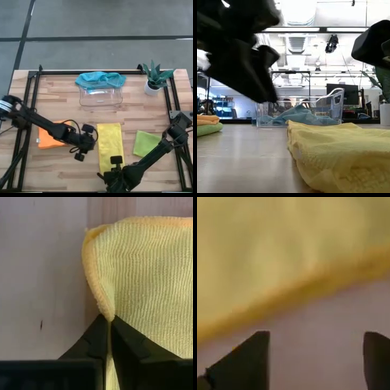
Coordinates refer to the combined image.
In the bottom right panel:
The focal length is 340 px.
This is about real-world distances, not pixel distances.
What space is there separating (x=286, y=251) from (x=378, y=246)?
1.80 inches

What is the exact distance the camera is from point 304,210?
0.586 feet

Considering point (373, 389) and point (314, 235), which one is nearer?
point (373, 389)

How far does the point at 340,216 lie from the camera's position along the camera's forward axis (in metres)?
0.17

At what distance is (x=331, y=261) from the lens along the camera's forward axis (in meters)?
0.17

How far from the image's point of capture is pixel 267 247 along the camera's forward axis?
6.93 inches

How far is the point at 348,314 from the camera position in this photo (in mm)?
162

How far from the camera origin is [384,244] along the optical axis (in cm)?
16.9

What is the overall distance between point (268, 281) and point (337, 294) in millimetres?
35

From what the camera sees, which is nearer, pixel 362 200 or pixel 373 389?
pixel 373 389

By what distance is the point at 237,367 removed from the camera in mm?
80

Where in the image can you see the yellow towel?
(261, 209)

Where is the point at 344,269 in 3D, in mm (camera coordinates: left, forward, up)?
(-25, 168, 12)

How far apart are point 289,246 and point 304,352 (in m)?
0.05

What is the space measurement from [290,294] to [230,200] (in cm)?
6.4

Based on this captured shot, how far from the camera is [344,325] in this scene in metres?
0.16

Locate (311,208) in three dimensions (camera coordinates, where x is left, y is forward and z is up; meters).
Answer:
(-0.010, 0.179, 0.045)
